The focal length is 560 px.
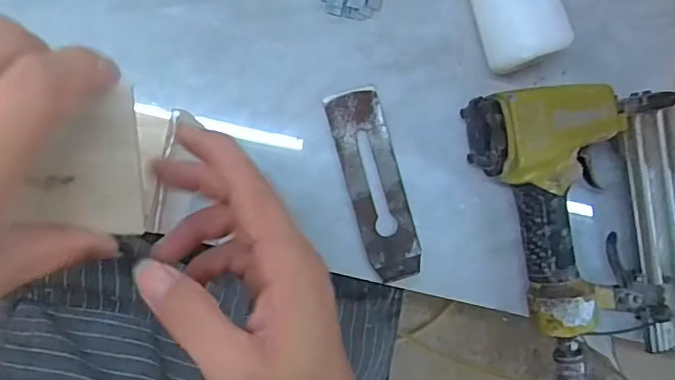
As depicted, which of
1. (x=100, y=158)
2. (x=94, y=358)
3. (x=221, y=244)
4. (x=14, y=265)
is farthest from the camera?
(x=94, y=358)

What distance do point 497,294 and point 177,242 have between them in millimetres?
293

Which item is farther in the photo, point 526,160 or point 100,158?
point 526,160

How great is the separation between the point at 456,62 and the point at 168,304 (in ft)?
1.045

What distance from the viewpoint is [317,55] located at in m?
0.445

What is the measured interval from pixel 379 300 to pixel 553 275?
0.142m

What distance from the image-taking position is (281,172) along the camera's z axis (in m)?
0.439

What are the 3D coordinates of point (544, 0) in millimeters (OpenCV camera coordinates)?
(151, -139, 416)

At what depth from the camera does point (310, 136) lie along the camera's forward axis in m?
0.442

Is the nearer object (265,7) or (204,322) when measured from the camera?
(204,322)

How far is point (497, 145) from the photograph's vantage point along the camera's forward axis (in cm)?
41.4

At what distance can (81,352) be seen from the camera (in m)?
0.374

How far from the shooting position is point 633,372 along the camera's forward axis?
3.071ft

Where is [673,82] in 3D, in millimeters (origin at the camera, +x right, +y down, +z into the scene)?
(288, -92, 487)

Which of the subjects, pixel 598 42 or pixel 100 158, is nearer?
pixel 100 158

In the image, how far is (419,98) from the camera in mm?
455

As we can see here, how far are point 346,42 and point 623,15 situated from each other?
24.1 cm

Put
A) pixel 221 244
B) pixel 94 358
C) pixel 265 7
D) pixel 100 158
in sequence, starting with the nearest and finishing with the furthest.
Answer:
pixel 100 158
pixel 221 244
pixel 94 358
pixel 265 7

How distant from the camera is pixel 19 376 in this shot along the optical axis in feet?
1.168

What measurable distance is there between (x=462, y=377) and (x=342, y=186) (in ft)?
2.876

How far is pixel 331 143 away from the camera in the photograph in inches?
17.55

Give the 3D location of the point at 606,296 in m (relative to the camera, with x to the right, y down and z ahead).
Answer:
(0.215, 0.085, 0.448)

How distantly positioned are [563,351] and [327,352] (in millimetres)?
279
